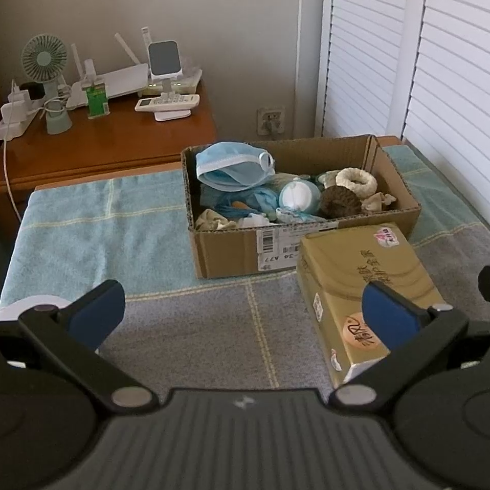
**Question:** Of the two ends of the x-interval covering the blue face mask and the cream scrunchie, which, left or right, is set by the cream scrunchie?
**Answer:** right

**Question:** Would moving the blue face mask a bit to the right, as the camera sees it, bring it sideways closer to the cream scrunchie?
**Answer:** yes

